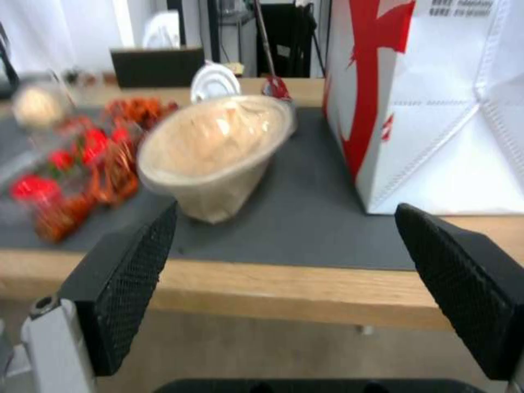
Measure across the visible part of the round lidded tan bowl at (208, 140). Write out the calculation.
Real size ≈ 13.1 cm
Edge pixels: (171, 115), (261, 177)
Apparent size = √((261 - 171)² + (177 - 115)²) = 109 px
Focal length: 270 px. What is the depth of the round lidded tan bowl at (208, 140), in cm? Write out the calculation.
Depth = focal length · real size / apparent size = 270 · 13.1 / 109 = 32.4 cm
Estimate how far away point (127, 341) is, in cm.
7.9
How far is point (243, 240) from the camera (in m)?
0.274
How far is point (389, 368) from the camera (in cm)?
101.1
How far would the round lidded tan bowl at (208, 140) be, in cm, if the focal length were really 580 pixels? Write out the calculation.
Depth = focal length · real size / apparent size = 580 · 13.1 / 109 = 69.7 cm
